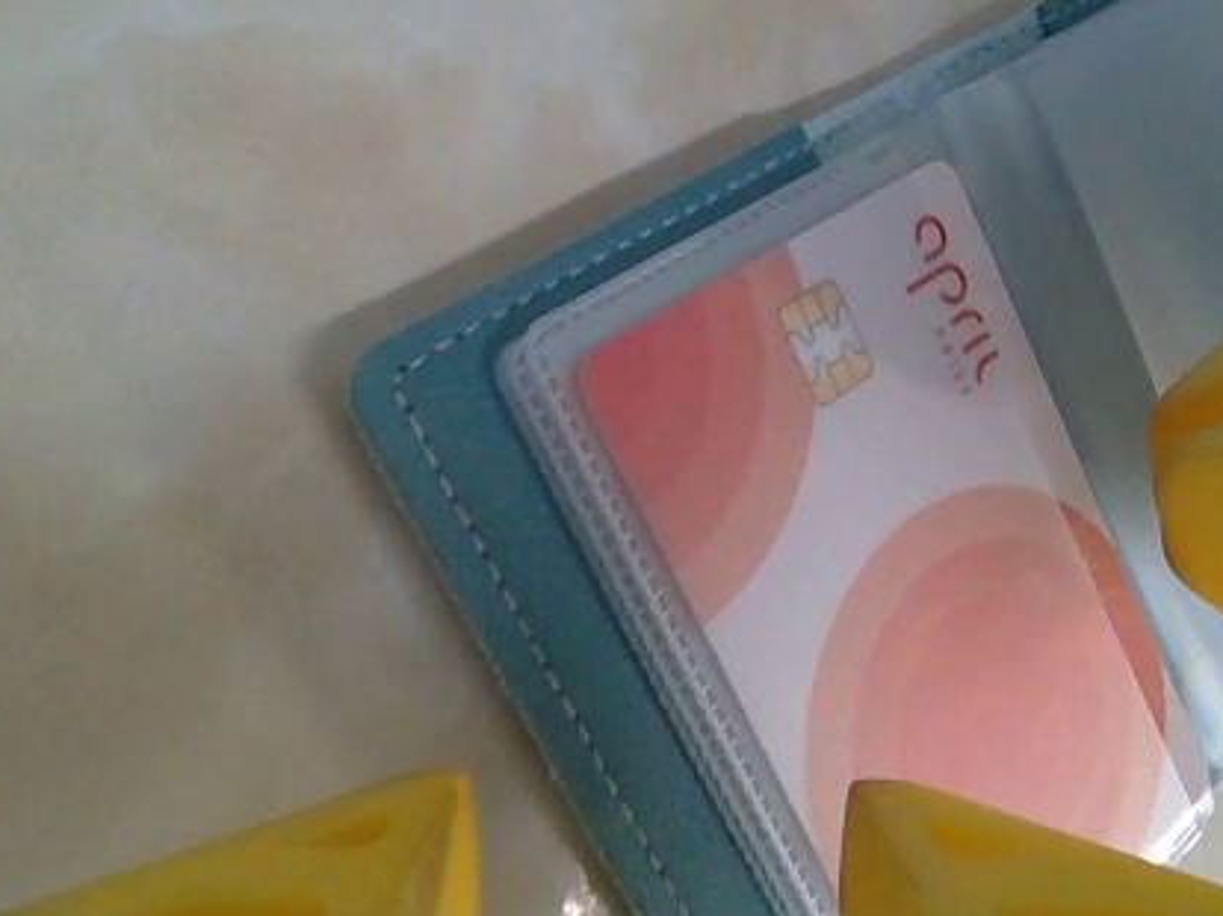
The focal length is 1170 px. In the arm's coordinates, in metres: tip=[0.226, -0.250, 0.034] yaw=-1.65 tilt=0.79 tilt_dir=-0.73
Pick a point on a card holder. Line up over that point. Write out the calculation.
Card holder: pixel (583, 725)
Going straight down, the gripper lands at: (574, 804)
Error right in the image ≈ -0.001 m
Error up in the image ≈ 0.007 m
Image right, in the arm's axes = (cos(yaw), sin(yaw)) = (cos(-1.65), sin(-1.65)) = (-0.079, -0.997)
Image up, in the arm's axes = (-sin(yaw), cos(yaw)) = (0.997, -0.079)
Move = error right × image right + error up × image up = -0.001 × (-0.079, -0.997) + 0.007 × (0.997, -0.079) = (0.007, 0.000) m
Target = tip + move = (0.226, -0.250) + (0.007, 0.000) = (0.233, -0.250) m
Length of the move = √(0.007² + 0.000²) = 0.007 m
Lined up to begin with (within 0.02 m)? 0.007 < 0.02, so yes
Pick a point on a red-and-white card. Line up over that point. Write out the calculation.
Red-and-white card: pixel (908, 580)
Going straight down, the gripper lands at: (574, 804)
Error right in the image ≈ 0.037 m
Error up in the image ≈ 0.020 m
Image right, in the arm's axes = (cos(yaw), sin(yaw)) = (cos(-1.65), sin(-1.65)) = (-0.079, -0.997)
Image up, in the arm's axes = (-sin(yaw), cos(yaw)) = (0.997, -0.079)
Move = error right × image right + error up × image up = 0.037 × (-0.079, -0.997) + 0.020 × (0.997, -0.079) = (0.017, -0.038) m
Target = tip + move = (0.226, -0.250) + (0.017, -0.038) = (0.243, -0.288) m
Length of the move = √(0.017² + (-0.038)²) = 0.042 m
Lined up to begin with (within 0.02 m)? 0.042 ≥ 0.02, so no
